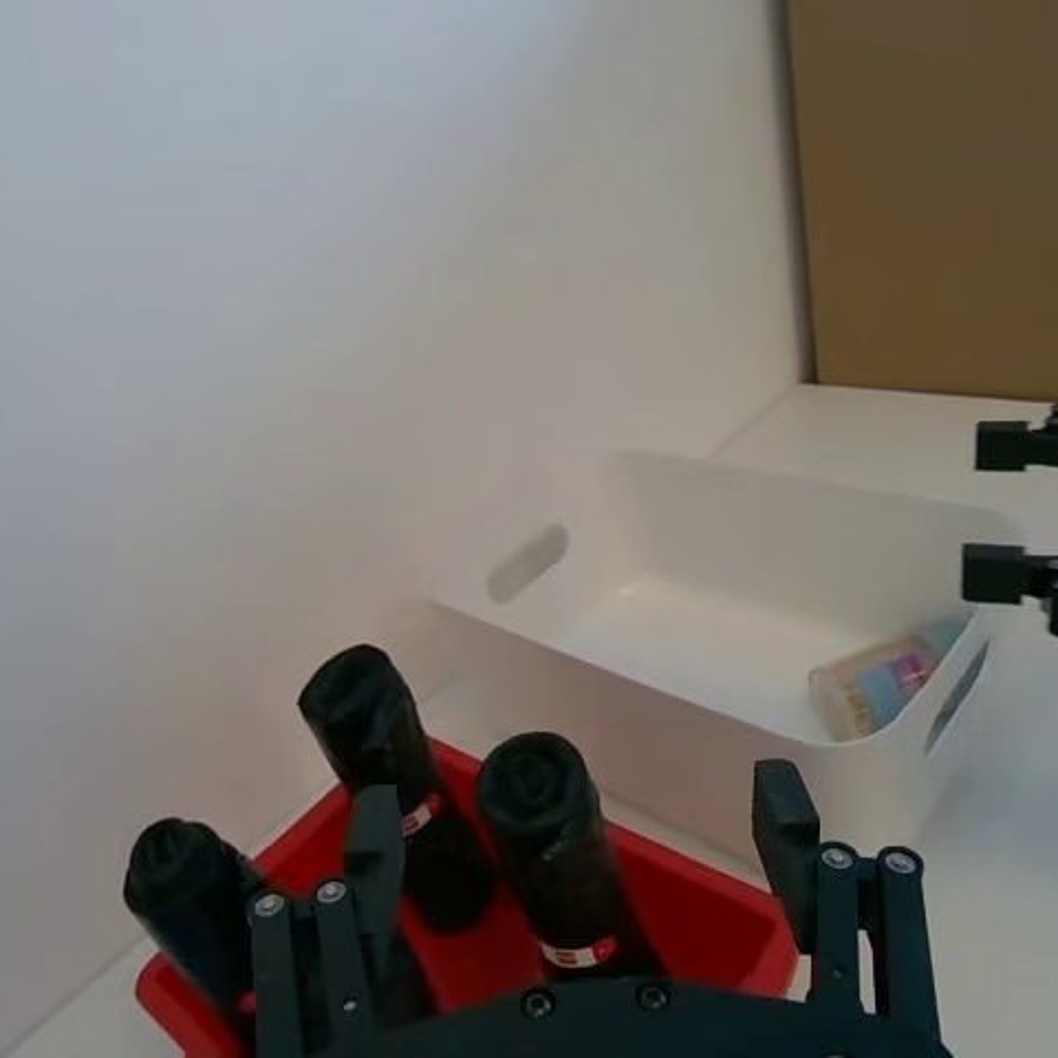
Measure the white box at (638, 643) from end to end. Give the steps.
Physical size ≈ 27.6 cm
Opposite edges: (447, 610), (978, 704)
Size in the image = √((978 − 447)² + (704 − 610)²) = 539 px
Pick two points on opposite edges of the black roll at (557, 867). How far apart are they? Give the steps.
Physical size ≈ 3.7 cm
Opposite edges: (511, 887), (611, 845)
Size in the image = √((611 − 511)² + (887 − 845)²) = 108 px
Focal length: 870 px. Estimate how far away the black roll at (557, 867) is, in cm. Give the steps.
Distance = focal length × physical size / size in the image = 870 × 3.7 / 108 = 29.8 cm
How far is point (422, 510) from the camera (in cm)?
58.1
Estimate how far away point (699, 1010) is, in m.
0.129
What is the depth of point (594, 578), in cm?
63.6
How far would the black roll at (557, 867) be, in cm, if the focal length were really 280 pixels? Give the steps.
Distance = focal length × physical size / size in the image = 280 × 3.7 / 108 = 9.6 cm
